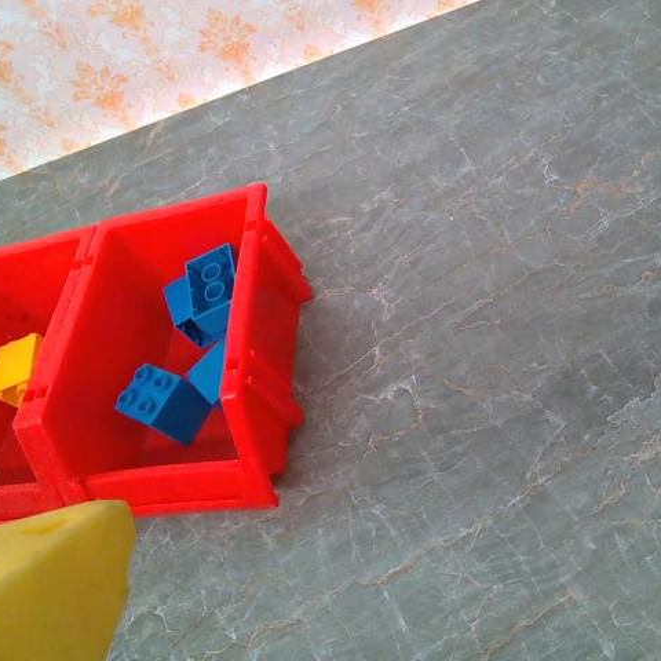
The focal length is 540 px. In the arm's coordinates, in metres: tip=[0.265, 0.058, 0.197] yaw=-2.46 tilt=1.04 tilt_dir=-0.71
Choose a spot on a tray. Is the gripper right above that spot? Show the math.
Tray: pixel (255, 358)
Where the gripper would land: (527, 609)
Offset right in the image ≈ -0.111 m
Offset up in the image ≈ 0.108 m
Image right, in the arm's axes = (cos(yaw), sin(yaw)) = (cos(-2.46), sin(-2.46)) = (-0.777, -0.630)
Image up, in the arm's axes = (-sin(yaw), cos(yaw)) = (0.630, -0.777)
Move = offset right * image right + offset up * image up = -0.111 * (-0.777, -0.630) + 0.108 * (0.630, -0.777) = (0.154, -0.014) m
New position = tip + move = (0.265, 0.058) + (0.154, -0.014) = (0.419, 0.044) m
Length of the move = sqrt(0.154^2 + (-0.014)^2) = 0.155 m
Lined up (within 0.02 m)? 0.155 >= 0.02, so no
